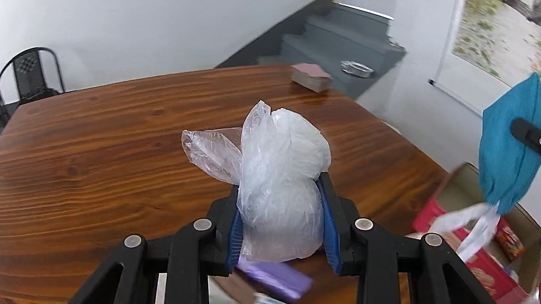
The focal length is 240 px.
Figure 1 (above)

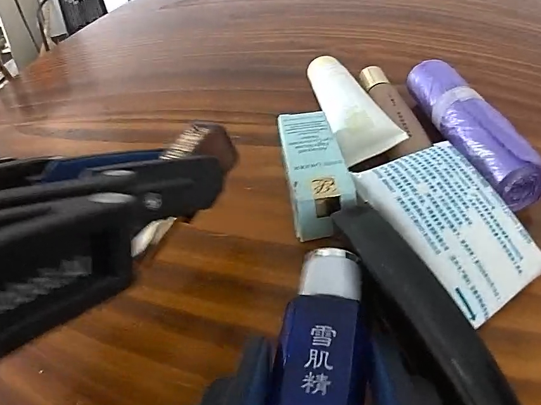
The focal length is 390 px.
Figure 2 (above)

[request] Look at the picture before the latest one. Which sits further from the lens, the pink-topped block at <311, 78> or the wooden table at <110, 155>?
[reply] pink-topped block
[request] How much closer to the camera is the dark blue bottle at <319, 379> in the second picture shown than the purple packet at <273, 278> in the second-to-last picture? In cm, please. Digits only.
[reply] 9.0
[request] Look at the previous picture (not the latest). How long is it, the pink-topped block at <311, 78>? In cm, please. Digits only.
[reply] 12.3
